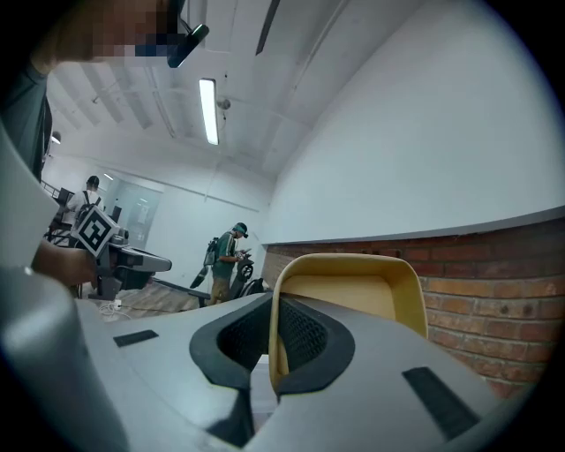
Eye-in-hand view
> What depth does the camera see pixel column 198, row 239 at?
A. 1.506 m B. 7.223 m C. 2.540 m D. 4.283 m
C
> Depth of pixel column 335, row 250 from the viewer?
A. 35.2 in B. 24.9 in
A
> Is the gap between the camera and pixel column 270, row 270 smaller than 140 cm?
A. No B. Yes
A
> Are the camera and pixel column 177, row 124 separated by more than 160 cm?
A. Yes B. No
A
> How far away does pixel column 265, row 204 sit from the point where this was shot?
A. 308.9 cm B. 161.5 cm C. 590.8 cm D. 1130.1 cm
A
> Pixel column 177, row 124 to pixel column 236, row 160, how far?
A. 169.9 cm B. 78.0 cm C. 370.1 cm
A
